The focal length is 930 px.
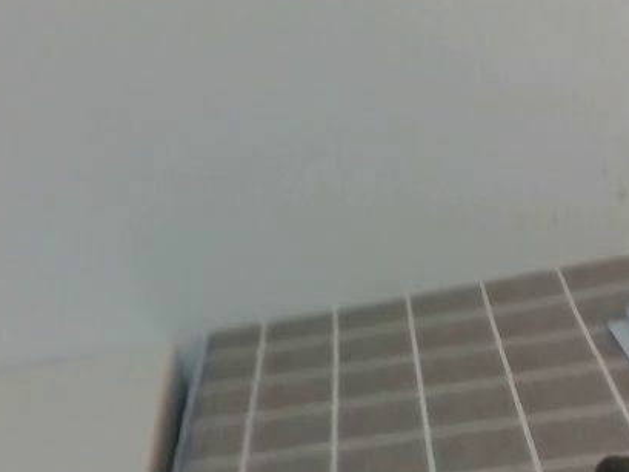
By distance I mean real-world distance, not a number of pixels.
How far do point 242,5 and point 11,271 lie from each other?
24.9 centimetres

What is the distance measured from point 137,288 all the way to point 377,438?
0.720ft

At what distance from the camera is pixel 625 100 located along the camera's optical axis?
58.1 centimetres

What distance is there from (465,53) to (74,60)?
0.783 feet

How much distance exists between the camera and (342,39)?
1.865 ft

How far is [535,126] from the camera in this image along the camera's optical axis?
0.588m

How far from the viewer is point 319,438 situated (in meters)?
0.530

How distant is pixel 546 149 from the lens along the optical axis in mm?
595

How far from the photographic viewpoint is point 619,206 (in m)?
0.611

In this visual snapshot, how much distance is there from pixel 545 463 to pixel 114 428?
0.276 metres

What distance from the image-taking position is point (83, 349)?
67.3 cm

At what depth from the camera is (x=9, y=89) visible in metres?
0.591

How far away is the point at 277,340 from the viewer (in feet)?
2.127

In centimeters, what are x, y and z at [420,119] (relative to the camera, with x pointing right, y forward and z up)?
(6.6, 58.8, 7.3)

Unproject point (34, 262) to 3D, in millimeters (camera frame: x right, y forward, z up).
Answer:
(-195, 643, -18)

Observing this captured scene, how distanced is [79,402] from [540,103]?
1.193 ft

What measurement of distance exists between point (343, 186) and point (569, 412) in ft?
0.669

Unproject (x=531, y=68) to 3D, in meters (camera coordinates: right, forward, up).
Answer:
(0.131, 0.573, 0.101)
